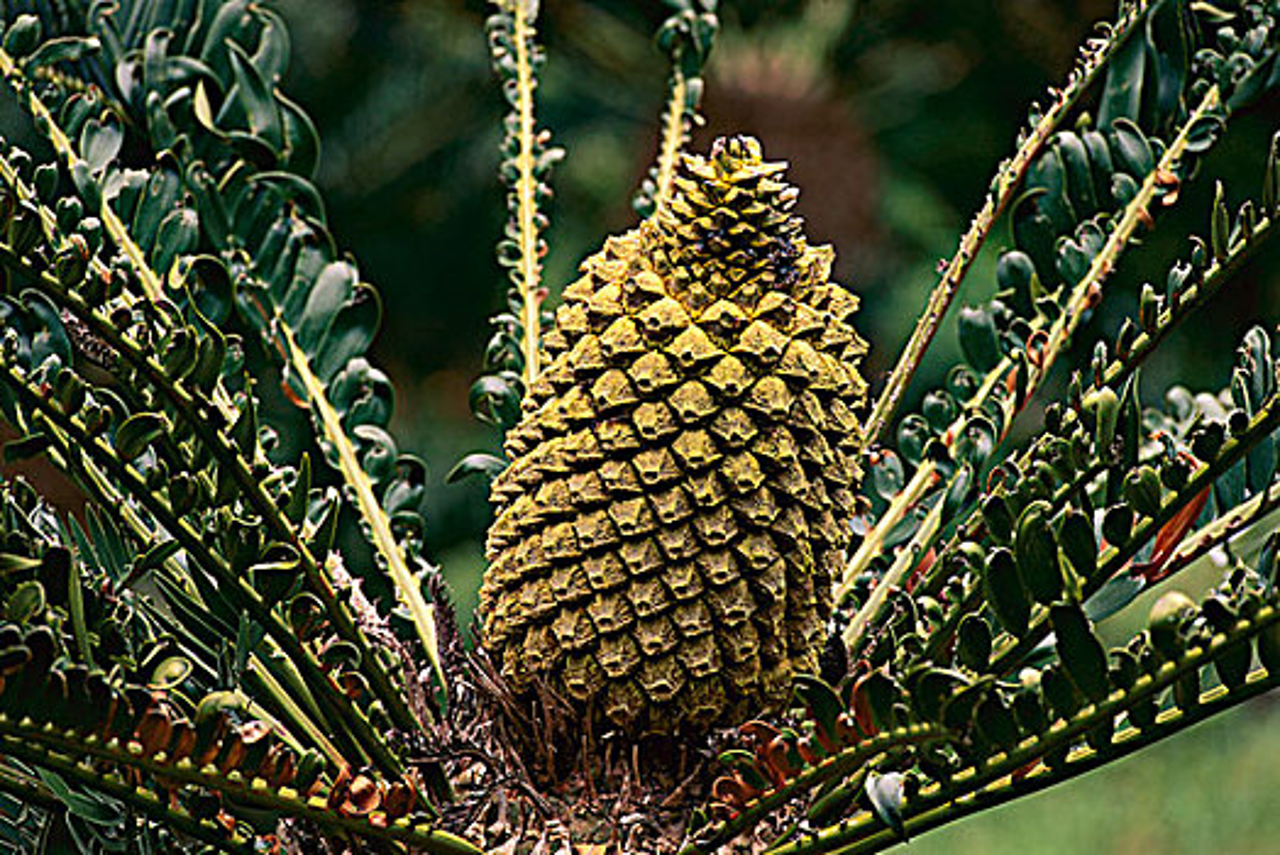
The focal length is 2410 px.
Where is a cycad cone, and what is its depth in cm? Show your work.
Location: (682, 465)
Edge pixels: (624, 729), (756, 142)
Apparent span = sqrt((756 - 624)^2 + (729 - 142)^2) = 602 px
True span: about 41.0 cm
Distance from the camera = focal length * true span / apparent span = 2410 * 41.0 / 602 = 164.1 cm
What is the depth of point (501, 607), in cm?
169.2
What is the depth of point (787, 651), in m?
1.68
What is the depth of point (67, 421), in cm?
155.3
